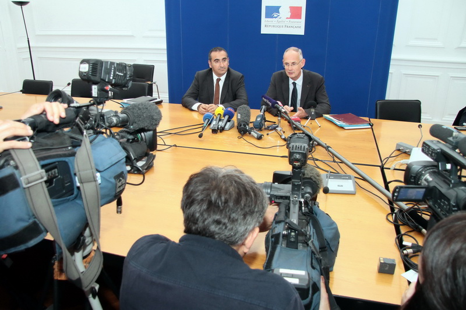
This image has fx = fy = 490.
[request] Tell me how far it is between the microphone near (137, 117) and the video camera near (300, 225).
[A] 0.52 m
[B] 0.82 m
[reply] [B] 0.82 m
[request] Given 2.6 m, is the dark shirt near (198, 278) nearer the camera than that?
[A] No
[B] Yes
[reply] [B] Yes
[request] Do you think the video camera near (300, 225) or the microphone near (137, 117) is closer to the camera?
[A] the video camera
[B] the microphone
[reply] [A] the video camera
